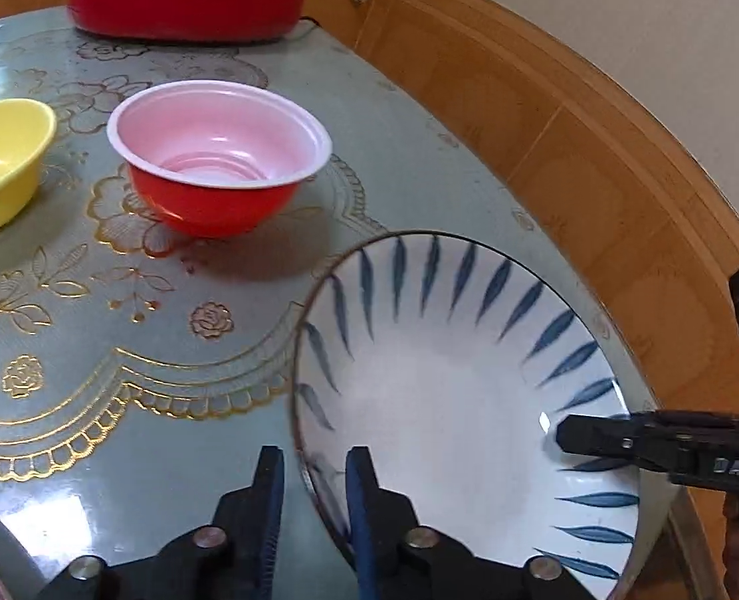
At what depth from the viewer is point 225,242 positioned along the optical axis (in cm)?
21.0

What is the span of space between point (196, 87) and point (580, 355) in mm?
262

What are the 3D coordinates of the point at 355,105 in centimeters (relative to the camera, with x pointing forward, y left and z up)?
(39.1, 0.9, 20.3)

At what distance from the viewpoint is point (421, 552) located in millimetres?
68

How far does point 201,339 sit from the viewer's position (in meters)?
0.170

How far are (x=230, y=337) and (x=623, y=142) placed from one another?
1.018 meters

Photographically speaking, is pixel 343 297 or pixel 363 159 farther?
pixel 363 159

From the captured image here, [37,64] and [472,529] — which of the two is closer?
[472,529]

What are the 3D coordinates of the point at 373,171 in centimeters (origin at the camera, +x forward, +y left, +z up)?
(31.7, -0.5, 10.3)

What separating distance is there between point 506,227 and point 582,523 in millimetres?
258

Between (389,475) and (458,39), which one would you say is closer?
(389,475)

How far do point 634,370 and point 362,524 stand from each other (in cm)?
30.3

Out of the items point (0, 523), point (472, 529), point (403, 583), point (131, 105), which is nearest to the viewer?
point (403, 583)

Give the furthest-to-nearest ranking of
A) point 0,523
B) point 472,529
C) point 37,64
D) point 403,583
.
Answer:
point 37,64 > point 472,529 > point 0,523 > point 403,583

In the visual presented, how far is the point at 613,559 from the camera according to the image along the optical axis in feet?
0.394

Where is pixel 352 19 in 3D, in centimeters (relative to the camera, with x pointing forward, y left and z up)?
(127.8, 2.2, 106.6)

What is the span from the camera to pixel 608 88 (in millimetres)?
788

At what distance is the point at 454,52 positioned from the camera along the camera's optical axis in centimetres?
108.8

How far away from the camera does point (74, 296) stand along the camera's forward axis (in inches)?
6.05

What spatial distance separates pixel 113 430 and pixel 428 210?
26.3cm

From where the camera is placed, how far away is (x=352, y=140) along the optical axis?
1.113ft

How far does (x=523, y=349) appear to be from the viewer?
20.2 centimetres
